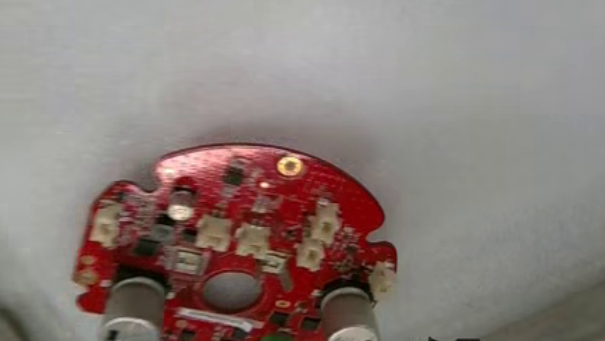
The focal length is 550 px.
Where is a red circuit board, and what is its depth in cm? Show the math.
Location: (284, 199)
Endpoints: (78, 257), (395, 257)
Span in pixels = 395 - 78 = 317 px
True span ≈ 9.3 cm
Distance from the camera = focal length * true span / span in pixels = 550 * 9.3 / 317 = 16.1 cm
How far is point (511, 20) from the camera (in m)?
0.157
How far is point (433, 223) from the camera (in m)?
0.178
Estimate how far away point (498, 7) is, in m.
0.155
